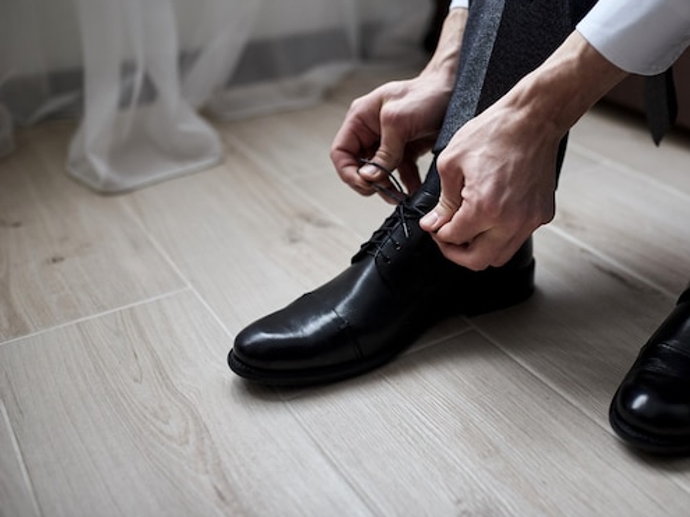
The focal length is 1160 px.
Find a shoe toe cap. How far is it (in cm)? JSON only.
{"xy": [296, 342], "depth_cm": 94.7}
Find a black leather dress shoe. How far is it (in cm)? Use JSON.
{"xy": [375, 305], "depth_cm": 97.9}
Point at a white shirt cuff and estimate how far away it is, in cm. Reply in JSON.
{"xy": [646, 20], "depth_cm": 85.7}
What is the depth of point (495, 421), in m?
0.93
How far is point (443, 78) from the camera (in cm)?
105.1
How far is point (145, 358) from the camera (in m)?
1.00
